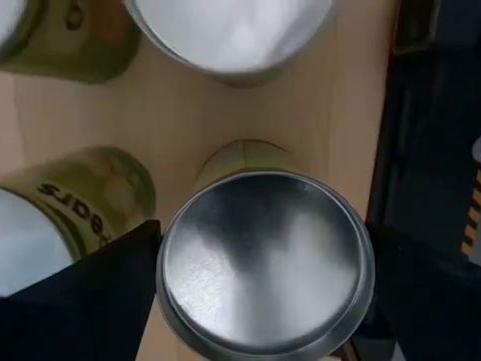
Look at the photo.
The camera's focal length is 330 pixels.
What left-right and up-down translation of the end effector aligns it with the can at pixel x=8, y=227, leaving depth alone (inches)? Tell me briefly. The offset is 3.7 inches to the left and 0.0 inches up.
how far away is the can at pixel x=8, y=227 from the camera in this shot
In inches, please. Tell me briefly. Approximately 4.6 inches.
